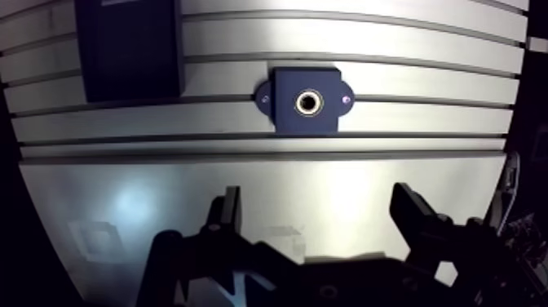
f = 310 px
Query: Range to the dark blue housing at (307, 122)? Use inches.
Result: roughly 14.2 in
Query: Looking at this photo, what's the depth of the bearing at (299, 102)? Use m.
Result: roughly 0.348 m
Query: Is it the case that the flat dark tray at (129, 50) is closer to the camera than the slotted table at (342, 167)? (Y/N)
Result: Y
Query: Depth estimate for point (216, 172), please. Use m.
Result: roughly 0.406 m
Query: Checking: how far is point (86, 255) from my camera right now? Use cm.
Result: roughly 48.2 cm
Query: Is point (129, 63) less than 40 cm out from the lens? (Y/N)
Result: Y
